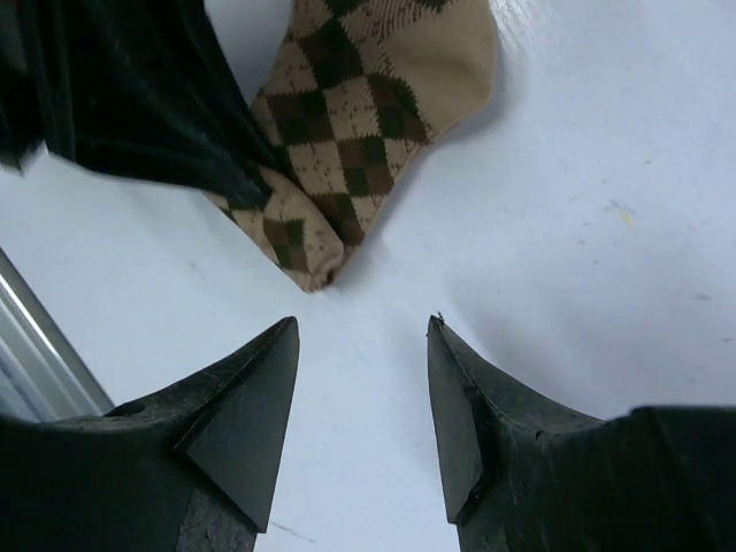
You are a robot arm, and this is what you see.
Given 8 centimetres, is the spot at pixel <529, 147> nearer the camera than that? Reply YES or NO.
NO
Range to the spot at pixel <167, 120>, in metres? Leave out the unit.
0.162
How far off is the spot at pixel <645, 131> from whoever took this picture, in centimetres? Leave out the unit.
16.9
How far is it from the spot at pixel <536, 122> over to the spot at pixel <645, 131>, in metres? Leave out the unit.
0.040
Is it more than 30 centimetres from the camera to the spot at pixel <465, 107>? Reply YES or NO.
NO
